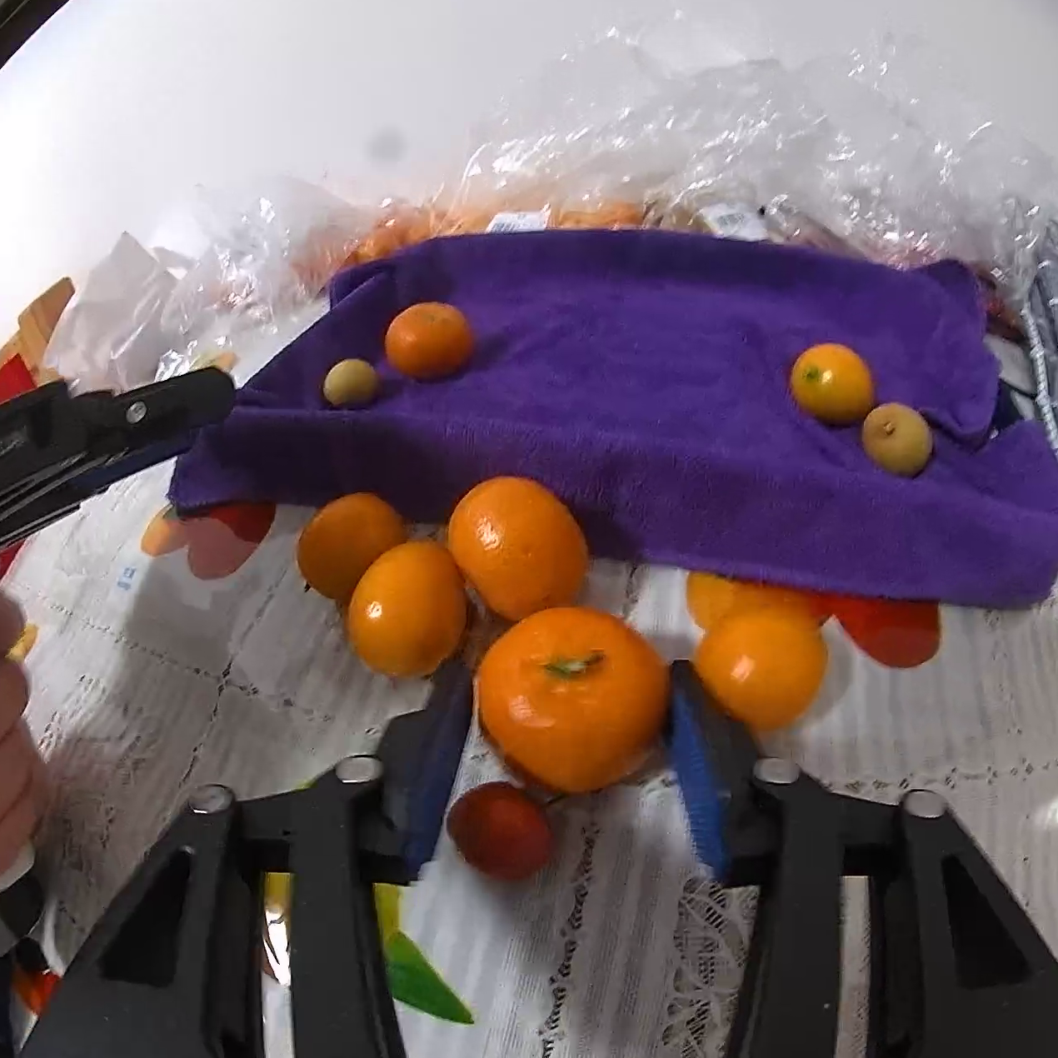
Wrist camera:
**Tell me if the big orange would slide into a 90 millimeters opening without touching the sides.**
yes

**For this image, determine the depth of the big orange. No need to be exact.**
96 millimeters

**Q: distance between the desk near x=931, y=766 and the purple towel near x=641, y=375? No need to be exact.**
186 millimeters

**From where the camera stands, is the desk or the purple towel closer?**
the desk

